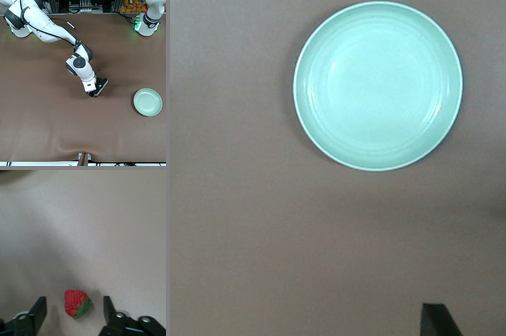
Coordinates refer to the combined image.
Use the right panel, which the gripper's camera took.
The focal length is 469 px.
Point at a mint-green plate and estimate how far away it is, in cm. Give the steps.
Location: (377, 86)
Edges: (293, 86), (463, 86)
Size in pixels = 463 - 293 = 170 px
Real size ≈ 20.0 cm
Depth = focal length * real size / size in pixels = 469 * 20.0 / 170 = 55.2 cm
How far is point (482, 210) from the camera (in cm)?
60.1
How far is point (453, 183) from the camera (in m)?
0.595
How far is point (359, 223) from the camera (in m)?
0.605
